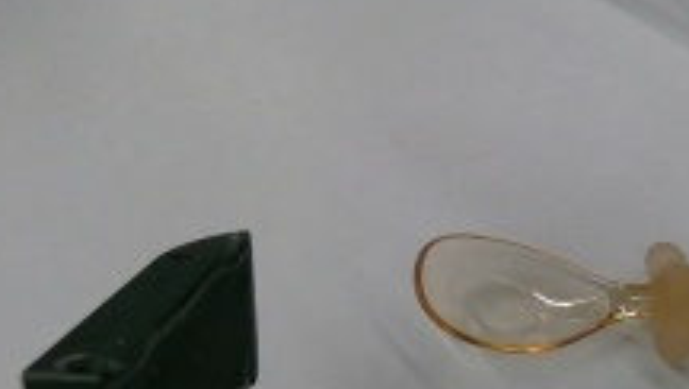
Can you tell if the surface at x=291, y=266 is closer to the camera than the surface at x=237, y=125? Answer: yes
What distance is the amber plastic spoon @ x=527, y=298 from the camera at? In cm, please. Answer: About 15.2 centimeters from the camera.
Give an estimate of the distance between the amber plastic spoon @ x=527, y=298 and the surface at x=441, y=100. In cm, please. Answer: About 7.0 centimeters apart.
